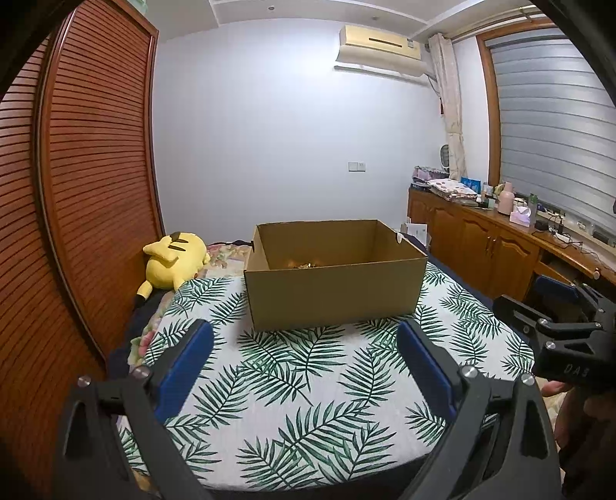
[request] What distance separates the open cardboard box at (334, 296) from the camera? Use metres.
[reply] 0.369 metres, roughly.
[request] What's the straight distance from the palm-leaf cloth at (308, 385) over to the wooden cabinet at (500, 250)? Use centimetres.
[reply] About 150.5 centimetres.
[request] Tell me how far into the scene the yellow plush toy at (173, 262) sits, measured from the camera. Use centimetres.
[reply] 88.9 centimetres or so.
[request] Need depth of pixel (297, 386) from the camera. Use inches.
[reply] 11.2 inches, roughly.
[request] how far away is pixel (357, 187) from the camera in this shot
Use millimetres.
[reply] 2134 millimetres or so.
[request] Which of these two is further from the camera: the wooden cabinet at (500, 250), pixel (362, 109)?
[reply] My answer is pixel (362, 109).
